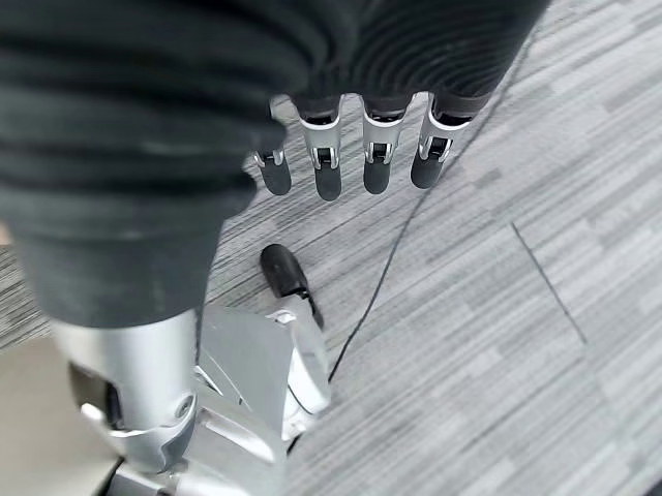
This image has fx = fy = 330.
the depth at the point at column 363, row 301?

63.3 cm.

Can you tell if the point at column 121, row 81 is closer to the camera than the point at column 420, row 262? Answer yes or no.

Yes.

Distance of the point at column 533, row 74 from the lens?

70.6 cm.

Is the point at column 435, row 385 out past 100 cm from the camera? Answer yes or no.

No.

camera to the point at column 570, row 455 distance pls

65.0 cm.

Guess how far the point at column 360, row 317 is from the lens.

63.0 cm.

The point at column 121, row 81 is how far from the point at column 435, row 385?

69.8 cm.

